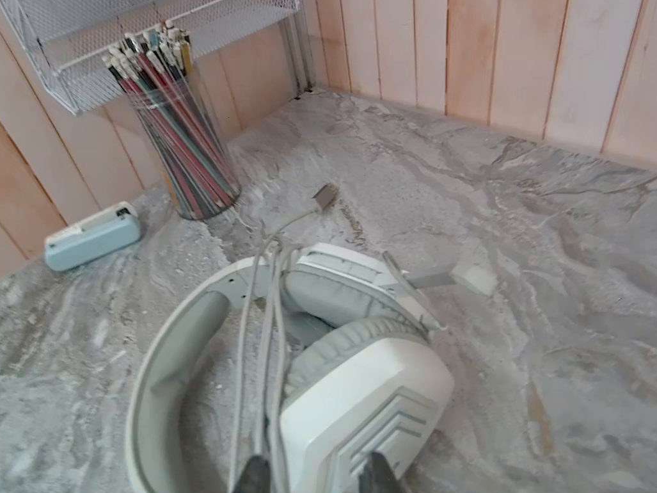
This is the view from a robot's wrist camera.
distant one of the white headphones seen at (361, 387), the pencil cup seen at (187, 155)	pencil cup
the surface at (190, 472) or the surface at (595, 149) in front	surface at (190, 472)
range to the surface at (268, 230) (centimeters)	46.6
